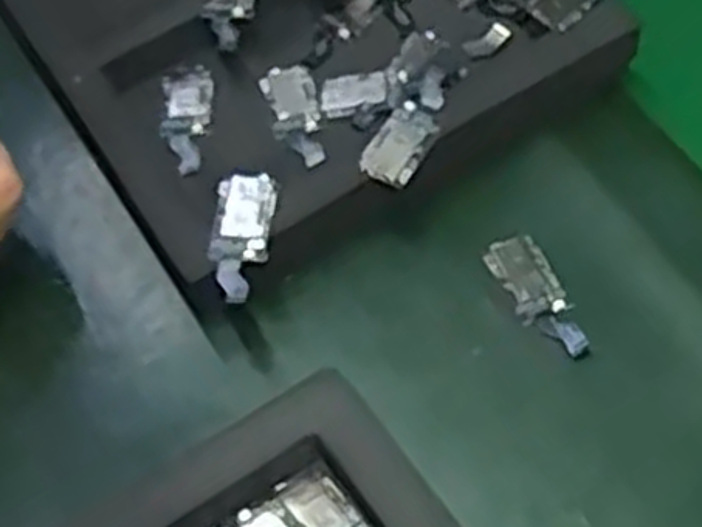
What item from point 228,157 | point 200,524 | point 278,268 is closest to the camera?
point 200,524

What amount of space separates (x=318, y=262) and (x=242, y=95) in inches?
4.25

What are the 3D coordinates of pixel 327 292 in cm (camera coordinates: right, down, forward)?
(-0.9, 1.1, 42.7)

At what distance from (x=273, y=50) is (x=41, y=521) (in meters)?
0.23

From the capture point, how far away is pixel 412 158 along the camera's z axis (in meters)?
0.45

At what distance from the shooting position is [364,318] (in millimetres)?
422

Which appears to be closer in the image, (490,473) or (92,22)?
(490,473)

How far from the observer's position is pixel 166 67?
0.50m

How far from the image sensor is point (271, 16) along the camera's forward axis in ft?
1.67

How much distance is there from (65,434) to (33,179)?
127 millimetres

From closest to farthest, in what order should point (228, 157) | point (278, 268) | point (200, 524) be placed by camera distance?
point (200, 524) < point (278, 268) < point (228, 157)

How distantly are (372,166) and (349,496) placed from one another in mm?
132

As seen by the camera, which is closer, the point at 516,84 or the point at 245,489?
the point at 245,489

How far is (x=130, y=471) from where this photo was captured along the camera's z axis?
1.319ft

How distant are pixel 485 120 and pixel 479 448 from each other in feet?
0.45

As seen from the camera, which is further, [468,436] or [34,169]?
[34,169]

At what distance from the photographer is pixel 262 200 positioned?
1.461ft

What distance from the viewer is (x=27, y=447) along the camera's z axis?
1.406ft

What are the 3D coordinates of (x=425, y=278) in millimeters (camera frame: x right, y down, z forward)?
(29, 6, 435)

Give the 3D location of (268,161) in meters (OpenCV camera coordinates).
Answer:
(-0.035, -0.044, 0.483)

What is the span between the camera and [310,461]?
0.39 metres

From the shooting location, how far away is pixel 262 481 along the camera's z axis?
39.2cm
